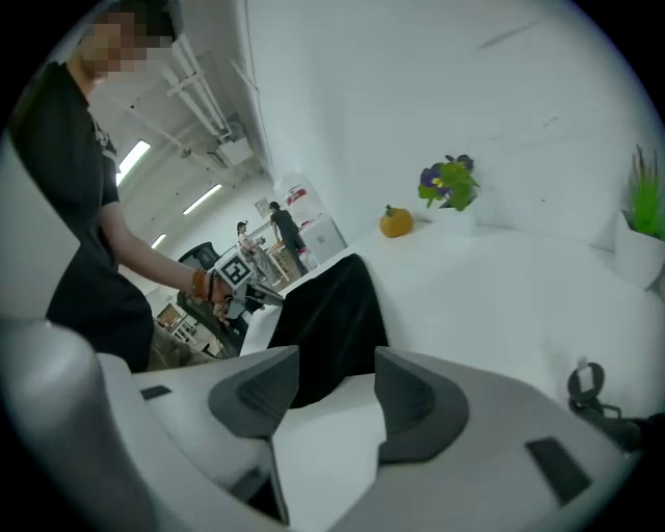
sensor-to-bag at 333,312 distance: 11 in
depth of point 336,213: 44 in
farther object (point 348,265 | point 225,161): point 225,161
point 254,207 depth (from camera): 175 in
